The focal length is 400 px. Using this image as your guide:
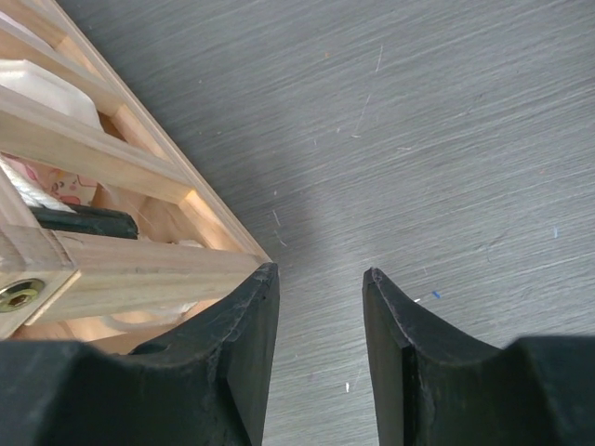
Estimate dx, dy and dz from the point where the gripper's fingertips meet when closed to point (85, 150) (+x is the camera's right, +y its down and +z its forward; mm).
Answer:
(-112, -56, 55)

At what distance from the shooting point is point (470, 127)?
14.00 inches

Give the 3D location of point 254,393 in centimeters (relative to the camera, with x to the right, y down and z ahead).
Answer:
(-1.1, 4.3, 10.1)

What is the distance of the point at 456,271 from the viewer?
1.125ft

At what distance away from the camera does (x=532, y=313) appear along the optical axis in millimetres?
322

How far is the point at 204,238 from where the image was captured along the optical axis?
11.03 inches

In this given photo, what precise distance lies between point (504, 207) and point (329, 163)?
16.4 cm

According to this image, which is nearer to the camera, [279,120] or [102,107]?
[102,107]

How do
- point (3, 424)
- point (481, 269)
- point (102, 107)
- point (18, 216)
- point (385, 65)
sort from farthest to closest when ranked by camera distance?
point (385, 65) > point (481, 269) > point (102, 107) > point (18, 216) > point (3, 424)

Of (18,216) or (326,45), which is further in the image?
(326,45)

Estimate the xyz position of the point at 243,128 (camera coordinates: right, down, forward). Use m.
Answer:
(-0.055, -0.097, 0.419)

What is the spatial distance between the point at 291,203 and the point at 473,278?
0.595 feet

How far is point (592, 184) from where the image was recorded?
32.1 cm

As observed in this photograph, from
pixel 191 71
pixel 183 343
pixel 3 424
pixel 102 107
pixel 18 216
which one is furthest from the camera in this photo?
pixel 191 71

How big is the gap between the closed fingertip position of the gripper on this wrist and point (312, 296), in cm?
23.3

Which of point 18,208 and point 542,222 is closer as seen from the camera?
point 18,208

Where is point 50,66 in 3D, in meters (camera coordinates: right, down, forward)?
(-0.154, -0.098, 0.263)

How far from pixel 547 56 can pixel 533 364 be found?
0.407m

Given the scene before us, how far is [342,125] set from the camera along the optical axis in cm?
39.0

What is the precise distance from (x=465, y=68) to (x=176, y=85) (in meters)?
0.299

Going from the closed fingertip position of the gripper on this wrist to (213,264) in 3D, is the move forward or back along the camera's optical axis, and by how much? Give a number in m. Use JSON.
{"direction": "forward", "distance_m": 0.070}

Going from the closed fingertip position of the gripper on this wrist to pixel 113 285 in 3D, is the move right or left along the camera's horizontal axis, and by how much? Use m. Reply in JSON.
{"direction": "left", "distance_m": 0.072}

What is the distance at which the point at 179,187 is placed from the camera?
276 millimetres

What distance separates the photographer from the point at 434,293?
346mm

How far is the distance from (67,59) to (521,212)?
14.46 inches

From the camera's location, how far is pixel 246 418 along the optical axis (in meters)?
0.092

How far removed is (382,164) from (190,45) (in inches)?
9.93
